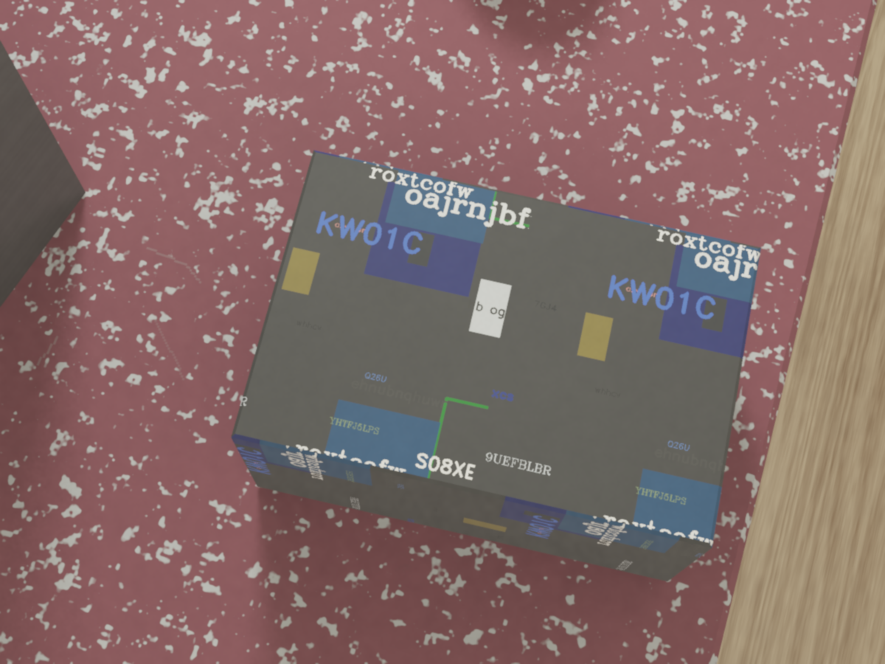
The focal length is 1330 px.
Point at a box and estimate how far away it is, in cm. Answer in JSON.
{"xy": [500, 367], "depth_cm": 28.6}
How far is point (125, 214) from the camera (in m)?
0.352
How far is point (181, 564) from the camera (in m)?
0.323
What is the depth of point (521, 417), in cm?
28.2
